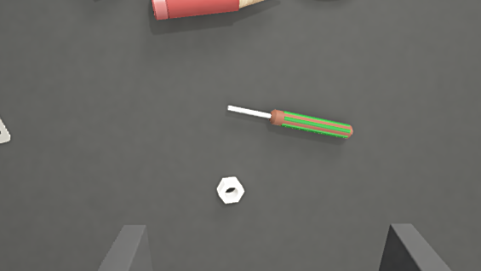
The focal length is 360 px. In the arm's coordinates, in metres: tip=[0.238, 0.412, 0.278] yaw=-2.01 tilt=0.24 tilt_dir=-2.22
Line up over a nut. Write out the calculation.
Nut: at (231, 195)
Going straight down, the gripper lands at: (190, 85)
Error right in the picture ≈ 0.029 m
Error up in the picture ≈ -0.098 m
Picture right, in the arm's axes = (cos(yaw), sin(yaw)) = (cos(-2.01), sin(-2.01)) = (-0.425, -0.905)
Picture up, in the arm's axes = (-sin(yaw), cos(yaw)) = (0.905, -0.425)
Move = error right · picture right + error up · picture up = 0.029 · (-0.425, -0.905) + (-0.098) · (0.905, -0.425) = (-0.101, 0.015) m
Goal = tip + move = (0.238, 0.412) + (-0.101, 0.015) = (0.137, 0.427) m
Length of the move = √((-0.101)² + 0.015²) = 0.102 m
Lined up before moving (within 0.02 m)? 0.102 ≥ 0.02, so no
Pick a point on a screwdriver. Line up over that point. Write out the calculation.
Screwdriver: at (301, 122)
Going straight down, the gripper lands at: (190, 85)
Error right in the picture ≈ 0.086 m
Error up in the picture ≈ -0.032 m
Picture right, in the arm's axes = (cos(yaw), sin(yaw)) = (cos(-2.01), sin(-2.01)) = (-0.425, -0.905)
Picture up, in the arm's axes = (-sin(yaw), cos(yaw)) = (0.905, -0.425)
Move = error right · picture right + error up · picture up = 0.086 · (-0.425, -0.905) + (-0.032) · (0.905, -0.425) = (-0.066, -0.064) m
Goal = tip + move = (0.238, 0.412) + (-0.066, -0.064) = (0.172, 0.348) m
Length of the move = √((-0.066)² + (-0.064)²) = 0.092 m
Lined up before moving (within 0.02 m)? 0.092 ≥ 0.02, so no
